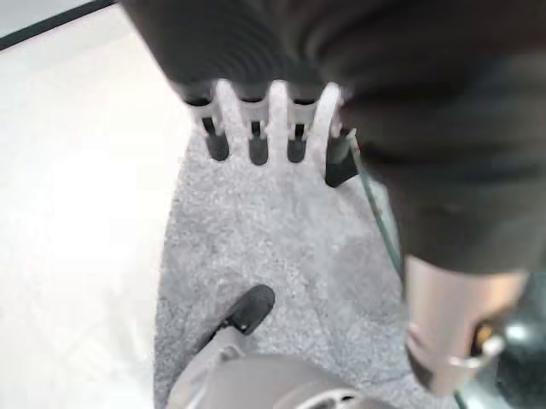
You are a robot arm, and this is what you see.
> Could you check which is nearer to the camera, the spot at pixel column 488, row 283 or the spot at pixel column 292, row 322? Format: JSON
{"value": "spot at pixel column 488, row 283"}
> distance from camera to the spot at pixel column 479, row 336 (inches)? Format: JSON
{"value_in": 2.8}
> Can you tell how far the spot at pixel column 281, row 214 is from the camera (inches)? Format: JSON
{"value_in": 24.7}
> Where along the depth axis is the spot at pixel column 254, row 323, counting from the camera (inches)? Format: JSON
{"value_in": 22.0}
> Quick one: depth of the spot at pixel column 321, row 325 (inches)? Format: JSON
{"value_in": 21.9}
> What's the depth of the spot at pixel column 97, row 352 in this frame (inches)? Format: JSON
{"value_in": 20.4}
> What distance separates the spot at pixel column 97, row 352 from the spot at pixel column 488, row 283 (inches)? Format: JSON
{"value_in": 25.9}
